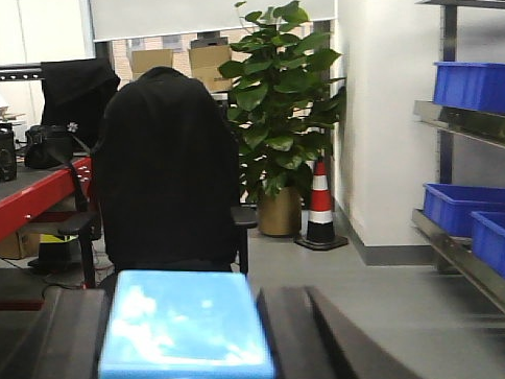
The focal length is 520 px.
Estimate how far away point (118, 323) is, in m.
0.090
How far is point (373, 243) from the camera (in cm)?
279.2
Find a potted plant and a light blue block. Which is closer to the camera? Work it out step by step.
Potted plant: pixel (283, 109), depth: about 310.5 cm
Light blue block: pixel (188, 374), depth: about 8.0 cm
Comparison: 8.0 < 310.5
Closer to the camera: light blue block
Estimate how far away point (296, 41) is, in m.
3.177
